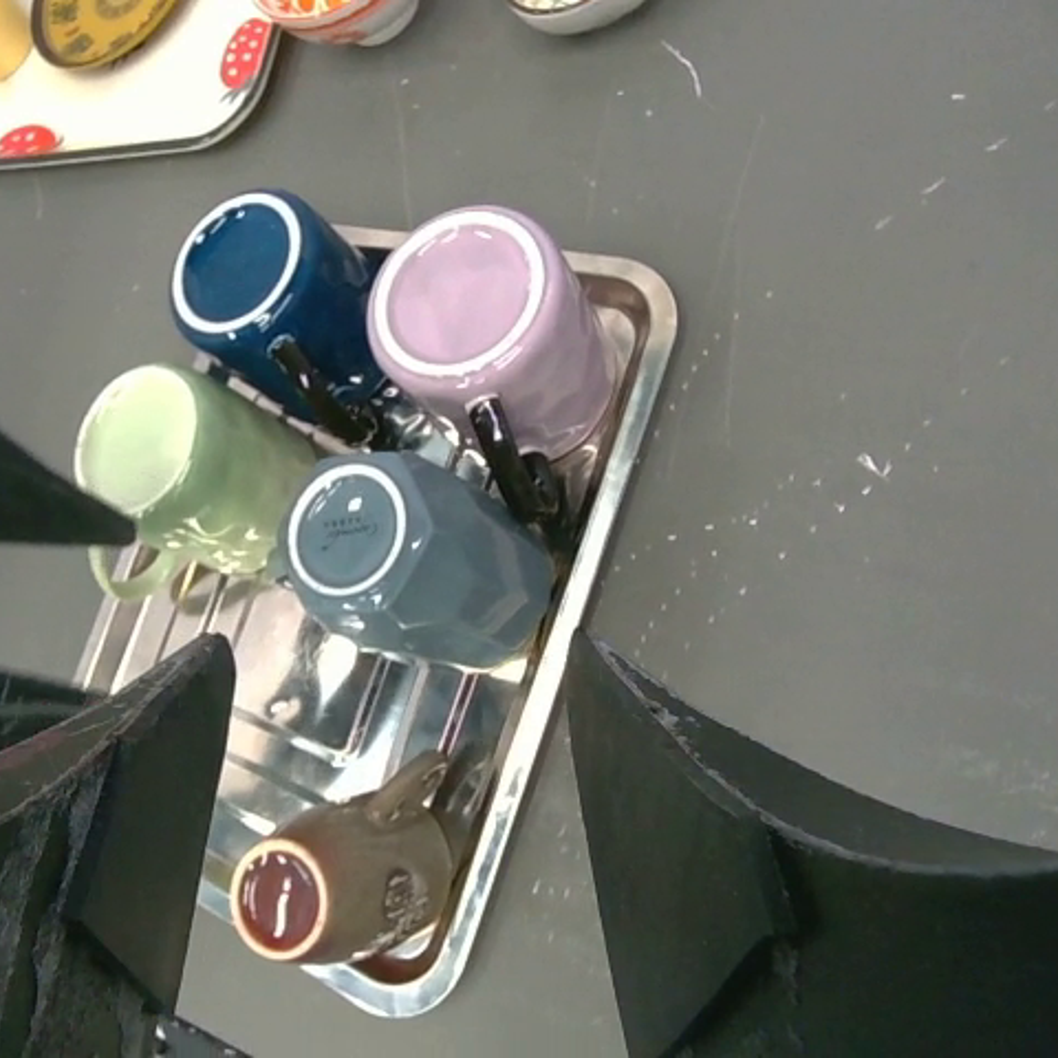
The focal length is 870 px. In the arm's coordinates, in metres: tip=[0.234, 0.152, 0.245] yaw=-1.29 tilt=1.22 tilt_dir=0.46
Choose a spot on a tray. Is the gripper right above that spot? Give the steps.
Tray: pixel (329, 717)
Going straight down, the gripper lands at: (648, 745)
Offset right in the picture ≈ -0.150 m
Offset up in the picture ≈ 0.017 m
Picture right, in the arm's axes = (cos(yaw), sin(yaw)) = (cos(-1.29), sin(-1.29)) = (0.277, -0.961)
Picture up, in the arm's axes = (-sin(yaw), cos(yaw)) = (0.961, 0.277)
Move = offset right × picture right + offset up × picture up = -0.150 × (0.277, -0.961) + 0.017 × (0.961, 0.277) = (-0.025, 0.149) m
Target = tip + move = (0.234, 0.152) + (-0.025, 0.149) = (0.209, 0.301) m
Distance to move = √((-0.025)² + 0.149²) = 0.151 m
Lined up (within 0.02 m)? 0.151 ≥ 0.02, so no
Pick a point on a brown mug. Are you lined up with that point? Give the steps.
Brown mug: pixel (349, 880)
Going straight down, the gripper lands at: (648, 745)
Offset right in the picture ≈ -0.097 m
Offset up in the picture ≈ -0.050 m
Picture right, in the arm's axes = (cos(yaw), sin(yaw)) = (cos(-1.29), sin(-1.29)) = (0.277, -0.961)
Picture up, in the arm's axes = (-sin(yaw), cos(yaw)) = (0.961, 0.277)
Move = offset right × picture right + offset up × picture up = -0.097 × (0.277, -0.961) + (-0.050) × (0.961, 0.277) = (-0.075, 0.079) m
Target = tip + move = (0.234, 0.152) + (-0.075, 0.079) = (0.159, 0.231) m
Distance to move = √((-0.075)² + 0.079²) = 0.109 m
Lined up (within 0.02 m)? 0.109 ≥ 0.02, so no
